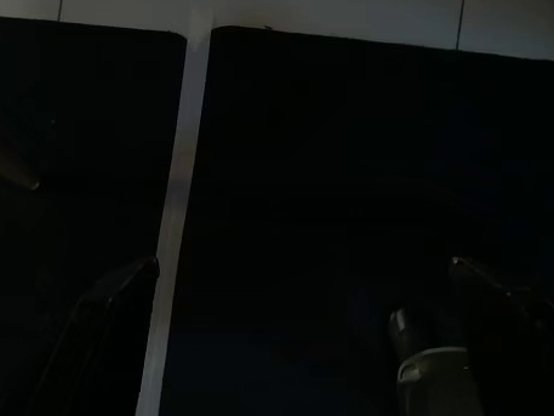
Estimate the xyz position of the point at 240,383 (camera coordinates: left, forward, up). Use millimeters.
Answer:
(46, 612, -224)

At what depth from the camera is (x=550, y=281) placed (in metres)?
0.629

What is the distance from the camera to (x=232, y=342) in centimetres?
61.9

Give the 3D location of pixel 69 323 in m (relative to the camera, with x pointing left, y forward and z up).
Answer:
(0.034, 0.078, -0.019)

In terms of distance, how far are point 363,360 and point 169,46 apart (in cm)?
48.9

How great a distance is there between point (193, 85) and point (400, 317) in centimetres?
40.8

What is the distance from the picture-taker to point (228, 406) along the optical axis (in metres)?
0.608

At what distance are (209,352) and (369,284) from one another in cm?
22.4

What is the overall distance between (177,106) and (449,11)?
1.333 feet

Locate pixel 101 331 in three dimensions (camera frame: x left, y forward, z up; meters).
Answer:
(0.028, 0.077, -0.020)

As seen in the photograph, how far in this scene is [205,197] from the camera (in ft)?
2.135

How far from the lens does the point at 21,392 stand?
0.067 meters

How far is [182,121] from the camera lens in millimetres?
646

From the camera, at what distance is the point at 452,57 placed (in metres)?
0.704

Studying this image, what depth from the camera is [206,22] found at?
0.672 meters

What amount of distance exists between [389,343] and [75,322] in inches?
23.06

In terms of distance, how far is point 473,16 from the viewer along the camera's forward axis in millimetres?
724
